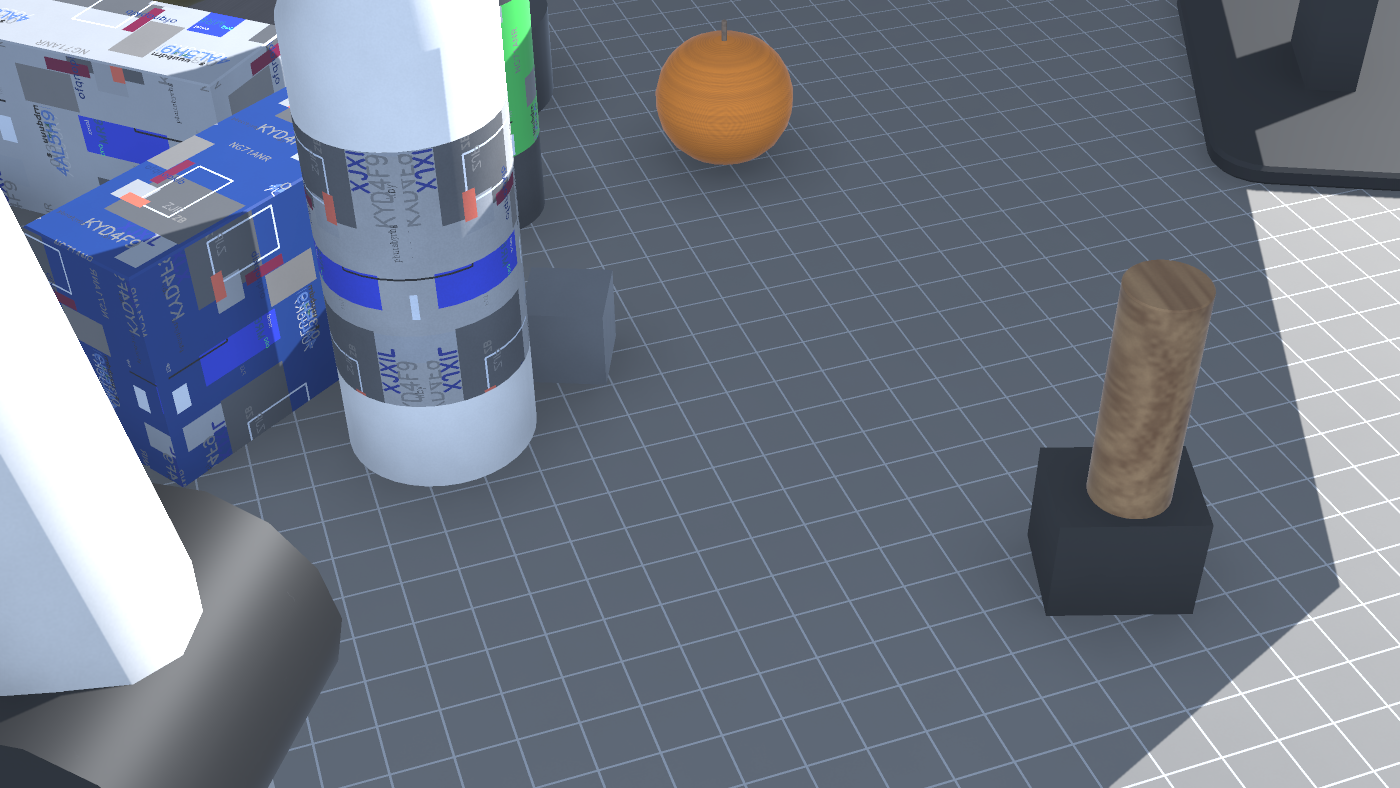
Quick one: depth of the block located at (571, 324)? Measure in cm.
Answer:
70.2
Is it more than 200 cm from the camera to the box located at (197, 290)? True or false?
Answer:
false
I want to know how far point (1038, 561) is from the camera. Measure in cm.
Answer:
62.5
Depth to the cylinder located at (1149, 387), please. Measure in cm.
Answer:
55.3
the depth at point (541, 259)? Measure in cm.
Answer:
79.5
What's the camera depth reading for point (259, 336)? Measure in cm.
Answer:
67.5
Determine whether point (908, 34) is located at a distance greater than 200 cm from the camera. True or false?
Answer:
false
Is point (1093, 80) further away from the camera than point (1352, 761)? True or false?
Answer:
true
